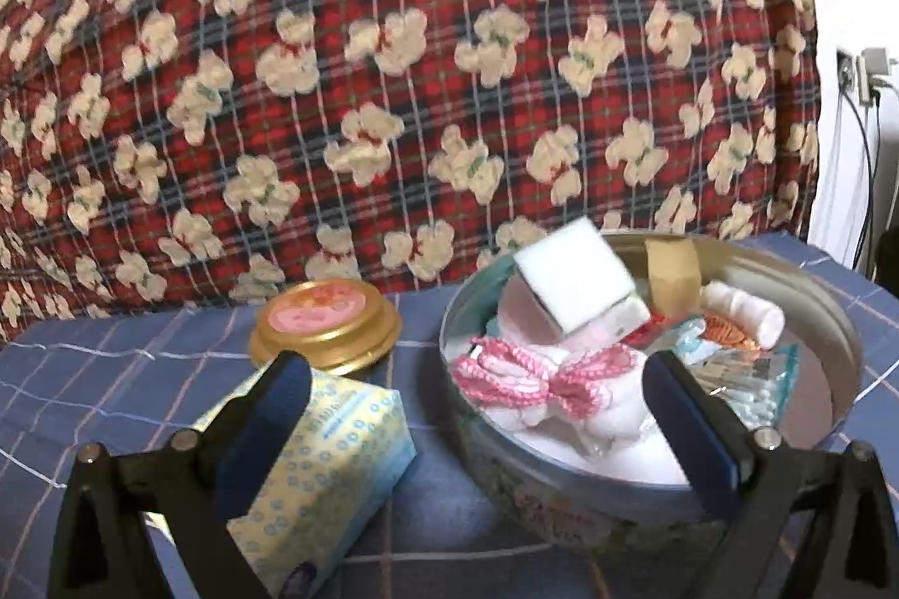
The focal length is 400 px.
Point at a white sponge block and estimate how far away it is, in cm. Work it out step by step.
Pixel: (571, 269)
Endpoints: (549, 235), (601, 313)
Apparent size = √((601 - 549)² + (313 - 235)²) = 94 px
Physical size ≈ 5.7 cm
Distance = focal length × physical size / apparent size = 400 × 5.7 / 94 = 24.3 cm
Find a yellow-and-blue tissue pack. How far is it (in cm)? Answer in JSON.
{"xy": [347, 452], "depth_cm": 14.6}
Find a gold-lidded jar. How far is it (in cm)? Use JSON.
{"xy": [340, 323], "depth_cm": 25.7}
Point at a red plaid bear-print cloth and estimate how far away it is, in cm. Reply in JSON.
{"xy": [271, 43], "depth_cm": 29.2}
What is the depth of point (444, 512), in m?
0.166
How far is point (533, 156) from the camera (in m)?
0.395
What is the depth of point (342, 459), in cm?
14.2
